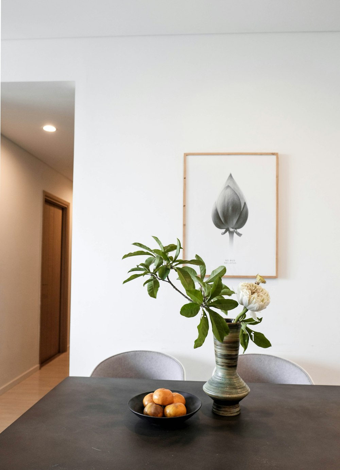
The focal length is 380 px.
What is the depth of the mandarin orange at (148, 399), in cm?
122.6
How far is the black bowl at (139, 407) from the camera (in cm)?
121.9
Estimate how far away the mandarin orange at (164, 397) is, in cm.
118.1
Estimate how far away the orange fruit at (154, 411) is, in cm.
114.9
